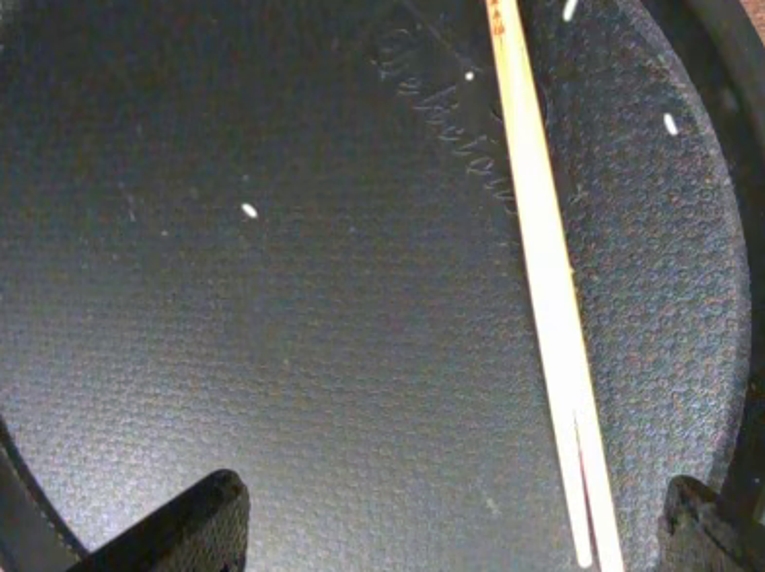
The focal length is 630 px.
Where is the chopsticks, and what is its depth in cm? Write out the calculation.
Location: (538, 240)
Endpoints: (528, 280), (574, 272)
Apparent span = sqrt((574 - 528)^2 + (280 - 272)^2) = 47 px
Actual span: about 1.4 cm
Depth = focal length * actual span / apparent span = 630 * 1.4 / 47 = 18.8 cm
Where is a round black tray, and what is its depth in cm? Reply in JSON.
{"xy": [224, 318], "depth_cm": 24.1}
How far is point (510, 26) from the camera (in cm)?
18.4
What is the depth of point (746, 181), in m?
0.171
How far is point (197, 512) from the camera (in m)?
0.079
